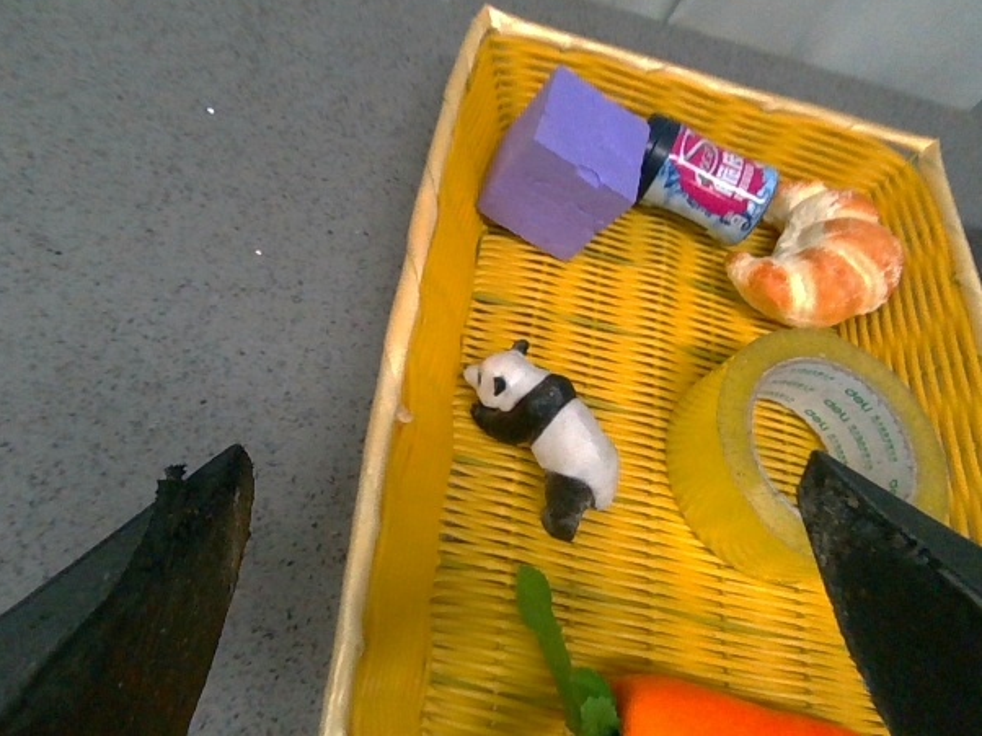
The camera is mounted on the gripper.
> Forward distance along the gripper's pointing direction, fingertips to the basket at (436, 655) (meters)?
roughly 0.081 m
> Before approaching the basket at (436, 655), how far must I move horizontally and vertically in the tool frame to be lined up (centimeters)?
left: 1.9 cm and down: 16.0 cm
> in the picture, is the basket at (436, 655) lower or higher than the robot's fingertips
lower
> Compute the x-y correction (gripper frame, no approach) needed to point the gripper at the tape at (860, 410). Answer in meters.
right: 0.183 m and down: 0.112 m
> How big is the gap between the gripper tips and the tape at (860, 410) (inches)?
roughly 10.9 in
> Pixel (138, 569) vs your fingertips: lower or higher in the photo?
lower
